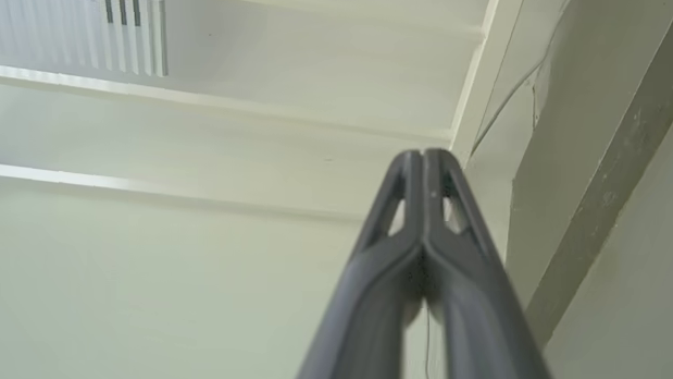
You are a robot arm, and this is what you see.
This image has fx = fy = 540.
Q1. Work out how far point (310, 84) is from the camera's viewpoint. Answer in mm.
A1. 1078

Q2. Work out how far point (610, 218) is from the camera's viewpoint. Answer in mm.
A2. 782

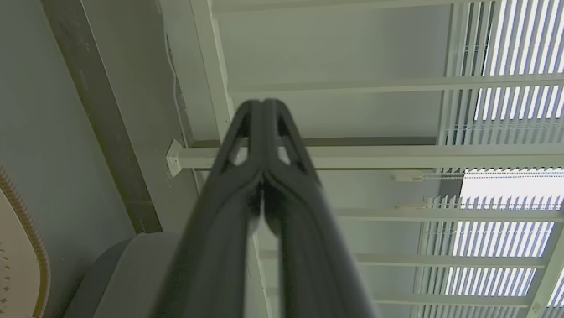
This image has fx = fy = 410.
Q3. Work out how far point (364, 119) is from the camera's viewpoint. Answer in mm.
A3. 1121

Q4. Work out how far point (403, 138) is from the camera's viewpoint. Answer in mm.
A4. 1153

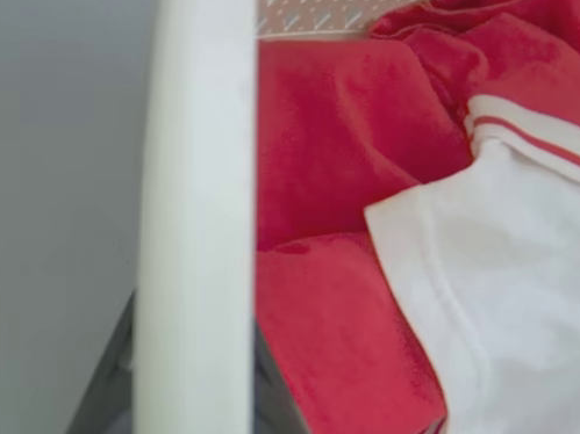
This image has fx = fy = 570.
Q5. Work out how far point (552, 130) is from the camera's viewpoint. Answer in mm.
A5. 184

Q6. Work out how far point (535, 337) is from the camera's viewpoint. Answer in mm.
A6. 183

